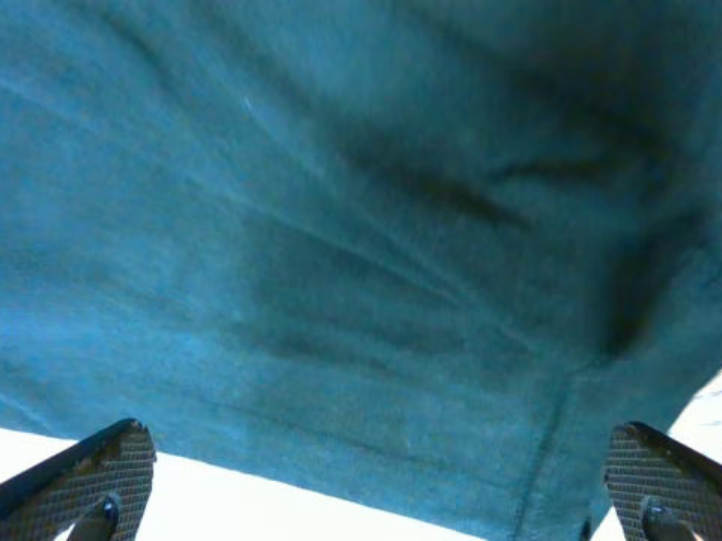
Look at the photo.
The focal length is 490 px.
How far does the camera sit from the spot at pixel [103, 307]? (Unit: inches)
Somewhere near 6.7 inches.
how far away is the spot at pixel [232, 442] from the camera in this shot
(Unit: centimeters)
It's about 18.8 centimeters away.
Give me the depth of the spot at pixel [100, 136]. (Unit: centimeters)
About 13.9 centimeters.
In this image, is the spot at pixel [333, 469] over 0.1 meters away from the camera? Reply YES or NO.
YES
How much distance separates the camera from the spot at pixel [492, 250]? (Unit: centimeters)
The camera is 12.9 centimeters from the spot at pixel [492, 250].
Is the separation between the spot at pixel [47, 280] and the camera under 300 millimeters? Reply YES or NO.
YES
